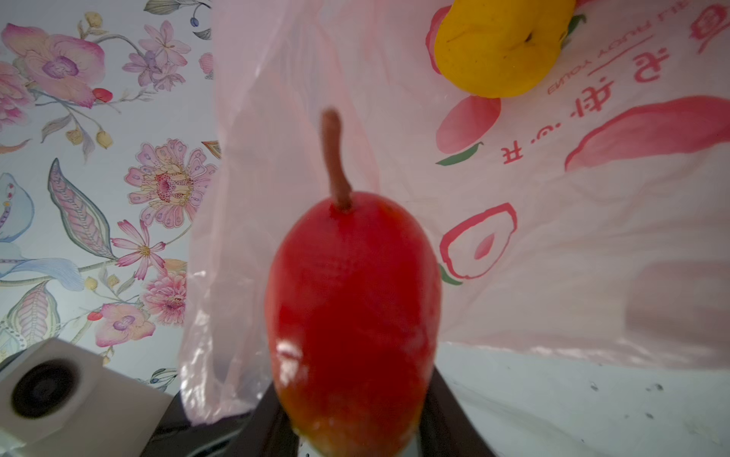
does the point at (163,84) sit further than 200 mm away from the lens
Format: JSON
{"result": true}
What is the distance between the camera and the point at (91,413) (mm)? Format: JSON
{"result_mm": 127}
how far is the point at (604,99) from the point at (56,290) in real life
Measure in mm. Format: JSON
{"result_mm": 725}
